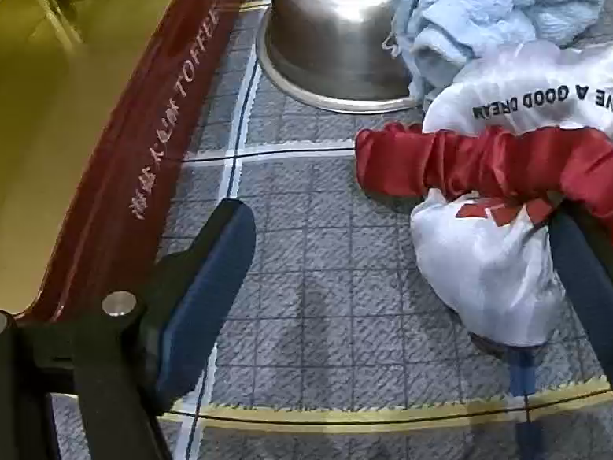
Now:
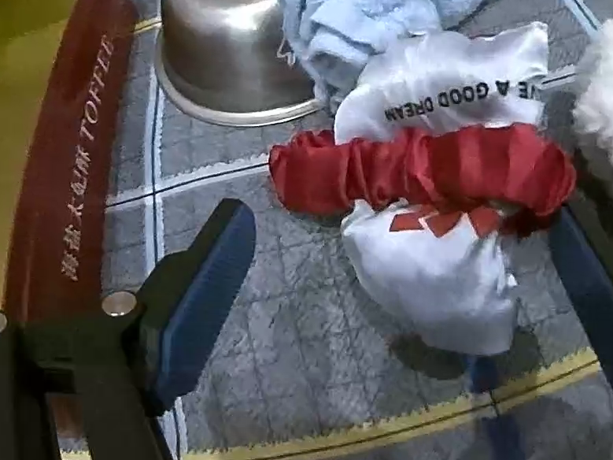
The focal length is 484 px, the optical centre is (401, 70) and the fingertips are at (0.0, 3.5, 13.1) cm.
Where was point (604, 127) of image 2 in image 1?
out of view
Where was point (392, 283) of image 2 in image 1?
[446, 269]
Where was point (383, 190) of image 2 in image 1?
[458, 181]
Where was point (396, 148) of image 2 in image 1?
[479, 143]
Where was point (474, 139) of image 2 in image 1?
[549, 137]
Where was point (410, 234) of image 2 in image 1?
[473, 221]
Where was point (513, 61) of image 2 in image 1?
[595, 70]
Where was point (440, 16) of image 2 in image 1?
[538, 37]
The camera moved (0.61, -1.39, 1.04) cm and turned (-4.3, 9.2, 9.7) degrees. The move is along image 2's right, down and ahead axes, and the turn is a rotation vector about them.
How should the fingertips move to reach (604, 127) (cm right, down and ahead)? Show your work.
Same point in image 1: out of view, so can't triangulate
Estimated depth ≈ 13.1 cm
Right of the camera ≈ 5.9 cm
Down from the camera ≈ 1.6 cm
Offset = (right, down, depth) − fingertips = (5.9, 1.6, 13.1) − (0.0, 3.5, 13.1) = (5.9, -1.9, 0.0) cm
Between the fingers? no
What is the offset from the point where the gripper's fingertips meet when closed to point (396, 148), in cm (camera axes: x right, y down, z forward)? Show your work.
Same point in image 1: (479, 143)
Lens distortion: small
Without the rotation = (479, 143) rotated by (4.3, -9.2, -9.7) degrees = (409, 98)
Shift in y = 98 − 148 = -50 px
Pixels from centre = 98 − 70 = 28 px
Depth = (focal length × move down − pixels from centre × move ahead) / shift = (484 × (-1.39) − 28 × 1.04) / (-50) = (-672.76 − 29.12) / (-50) = -701.88 / (-50) = 14.0 cm
Right of the camera = (x − centre x) × depth / focal length = (396 − 401) × 14.0 / 484 = -0.1 cm
Down from the camera = (y − centre y) × depth / focal length = (148 − 70) × 14.0 / 484 = 2.3 cm
Offset = (right, down, depth) − fingertips = (-0.1, 2.3, 14.0) − (0.0, 3.5, 13.1) = (-0.1, -1.2, 0.9) cm
Between the fingers? maybe
